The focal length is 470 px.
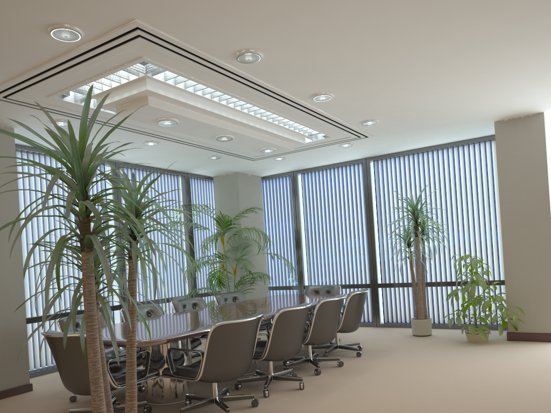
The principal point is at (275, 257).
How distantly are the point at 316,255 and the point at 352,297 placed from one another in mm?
3326

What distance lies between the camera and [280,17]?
3.36m

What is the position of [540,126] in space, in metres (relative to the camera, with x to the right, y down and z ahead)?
(3.51, -1.73, 6.28)

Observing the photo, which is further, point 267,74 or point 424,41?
point 267,74

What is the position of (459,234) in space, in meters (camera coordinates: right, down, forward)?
(3.03, -0.37, 7.83)

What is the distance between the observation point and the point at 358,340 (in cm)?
730

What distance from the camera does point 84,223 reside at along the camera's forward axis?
6.19ft

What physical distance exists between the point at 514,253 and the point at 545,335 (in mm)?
1159

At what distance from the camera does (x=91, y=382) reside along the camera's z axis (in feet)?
6.27

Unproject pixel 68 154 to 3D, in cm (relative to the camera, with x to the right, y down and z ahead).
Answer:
(-79, -39, 180)

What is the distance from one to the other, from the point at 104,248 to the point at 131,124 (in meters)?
2.45

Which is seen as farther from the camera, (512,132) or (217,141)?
(512,132)

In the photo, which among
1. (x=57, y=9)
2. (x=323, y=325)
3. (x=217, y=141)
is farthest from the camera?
(x=217, y=141)

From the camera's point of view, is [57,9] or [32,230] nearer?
[57,9]

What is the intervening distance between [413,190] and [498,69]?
3.61 metres

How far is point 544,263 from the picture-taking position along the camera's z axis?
20.7 feet

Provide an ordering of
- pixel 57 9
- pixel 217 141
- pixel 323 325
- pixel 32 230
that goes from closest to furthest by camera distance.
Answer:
pixel 57 9 < pixel 323 325 < pixel 217 141 < pixel 32 230

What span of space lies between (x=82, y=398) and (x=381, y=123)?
493 centimetres

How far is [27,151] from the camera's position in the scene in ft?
20.8

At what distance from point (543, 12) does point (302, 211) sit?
20.1 feet

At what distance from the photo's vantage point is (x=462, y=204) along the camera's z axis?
25.5 ft

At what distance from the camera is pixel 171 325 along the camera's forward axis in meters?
4.68

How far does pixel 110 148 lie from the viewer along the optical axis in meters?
6.66
